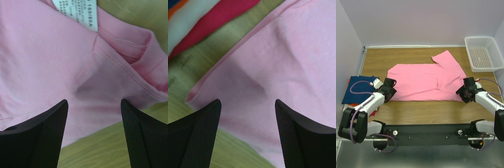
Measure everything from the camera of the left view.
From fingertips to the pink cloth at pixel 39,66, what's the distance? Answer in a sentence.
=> The distance from the fingertips to the pink cloth at pixel 39,66 is 0.080m.
